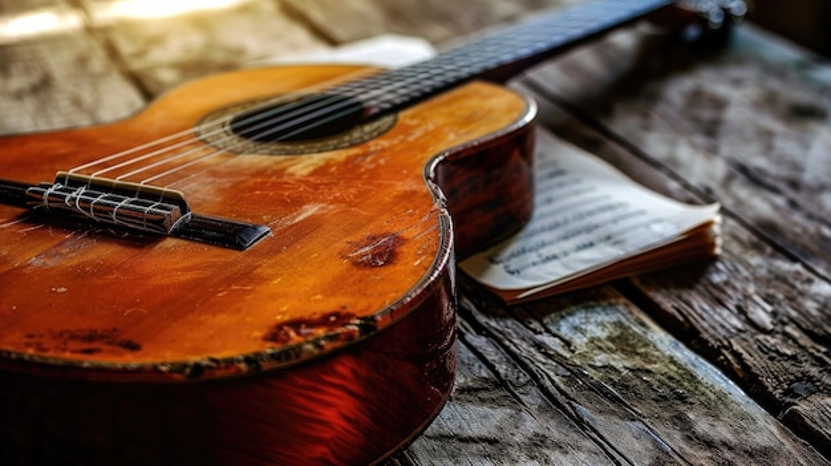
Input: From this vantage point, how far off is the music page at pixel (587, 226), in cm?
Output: I'd say 87.8 centimetres.
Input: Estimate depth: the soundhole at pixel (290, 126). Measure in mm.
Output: 827 millimetres from the camera.
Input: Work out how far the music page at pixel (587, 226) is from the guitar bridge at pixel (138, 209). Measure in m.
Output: Best guess: 0.311 metres.
